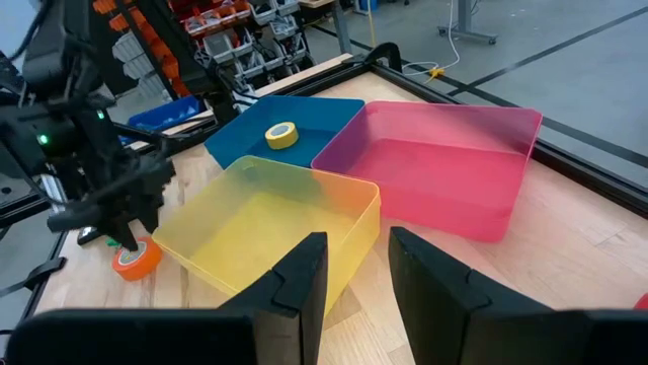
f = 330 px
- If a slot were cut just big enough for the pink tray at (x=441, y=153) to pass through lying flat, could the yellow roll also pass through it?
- Yes.
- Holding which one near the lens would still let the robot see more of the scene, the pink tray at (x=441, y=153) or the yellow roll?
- The yellow roll.
